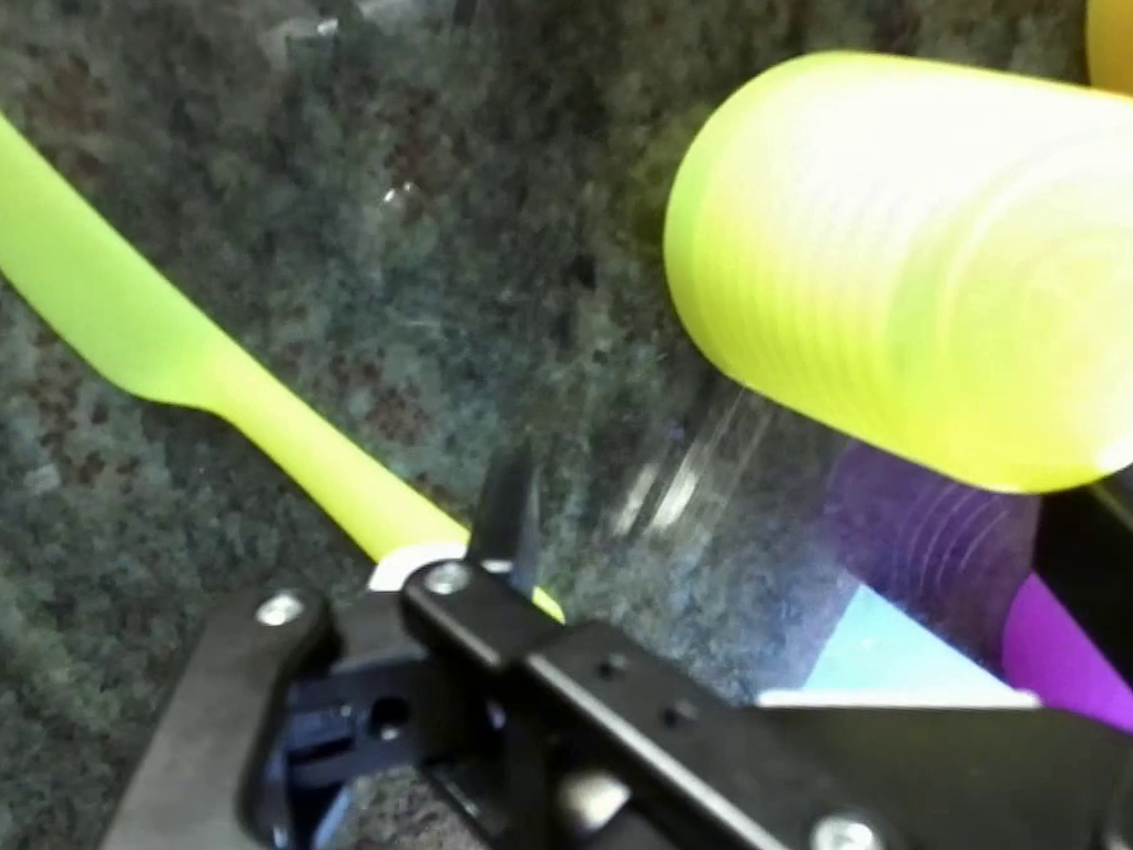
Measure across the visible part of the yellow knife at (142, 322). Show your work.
Real size ≈ 2.3 cm
Opposite edges: (97, 372), (175, 287)
Size in pixels = √((175 − 97)² + (372 − 287)²) = 115 px
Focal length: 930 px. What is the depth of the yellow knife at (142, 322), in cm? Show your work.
Depth = focal length × real size / size in pixels = 930 × 2.3 / 115 = 18.6 cm
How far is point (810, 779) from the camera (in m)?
0.075
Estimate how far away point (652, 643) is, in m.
0.227
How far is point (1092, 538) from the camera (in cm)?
14.2
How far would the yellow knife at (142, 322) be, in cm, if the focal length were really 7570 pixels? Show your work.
Depth = focal length × real size / size in pixels = 7570 × 2.3 / 115 = 151.4 cm
